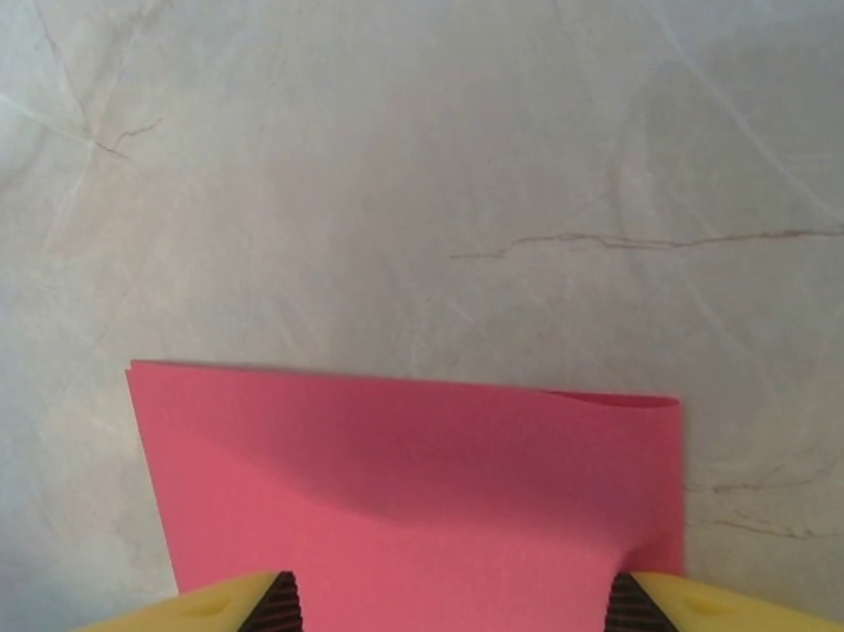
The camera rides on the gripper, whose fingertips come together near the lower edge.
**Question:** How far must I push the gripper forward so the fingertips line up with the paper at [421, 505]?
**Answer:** 13 mm.

